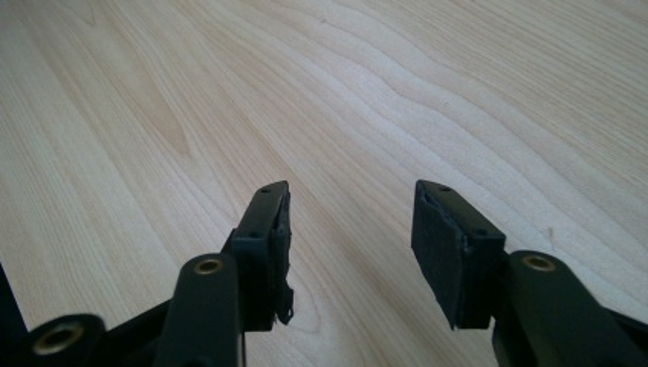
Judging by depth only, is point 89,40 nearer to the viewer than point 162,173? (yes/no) no
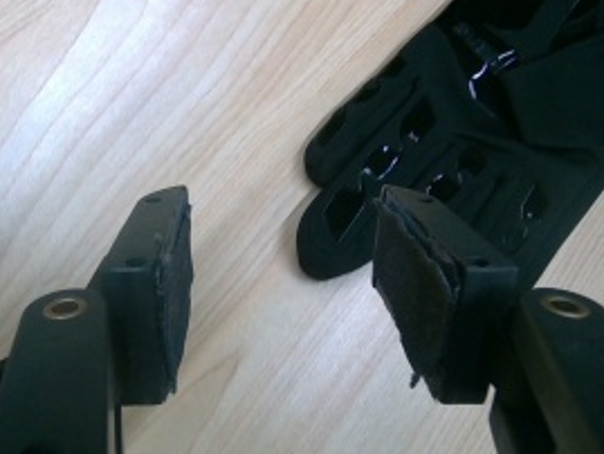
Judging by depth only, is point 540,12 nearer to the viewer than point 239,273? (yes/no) no
